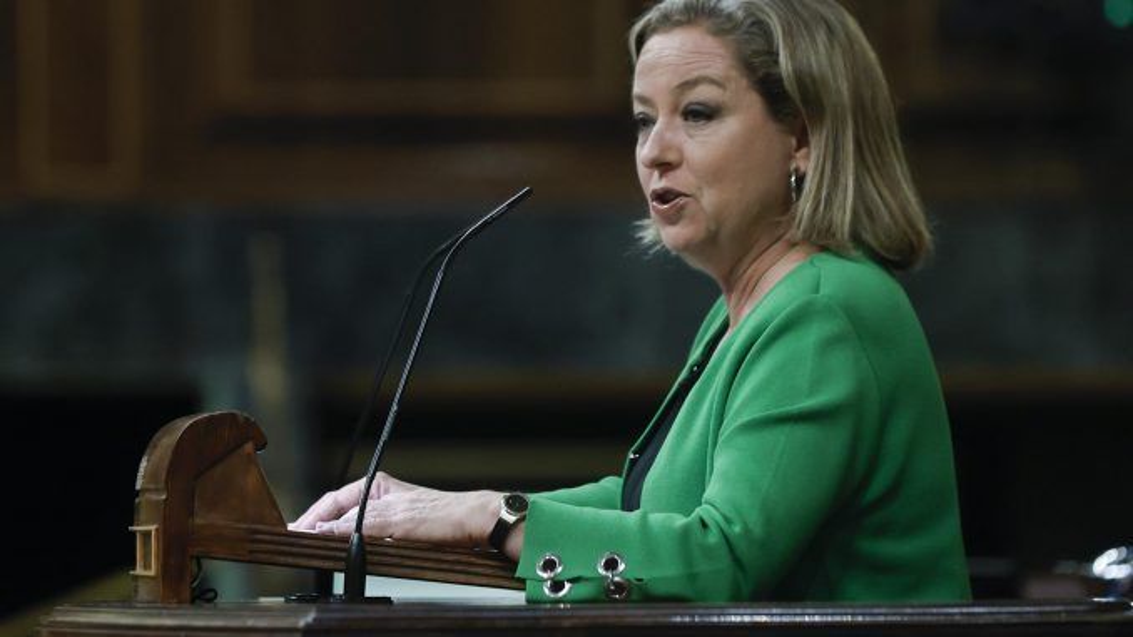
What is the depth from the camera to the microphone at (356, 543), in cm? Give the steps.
Edges: (496, 207), (342, 601)
Real span parallel to the image plane: about 32.2 cm
Span in pixels = sqrt((496 - 342)^2 + (601 - 207)^2) = 423 px
Focal length: about 8110 px
Distance from the camera = focal length * real span / span in pixels = 8110 * 32.2 / 423 = 617.4 cm
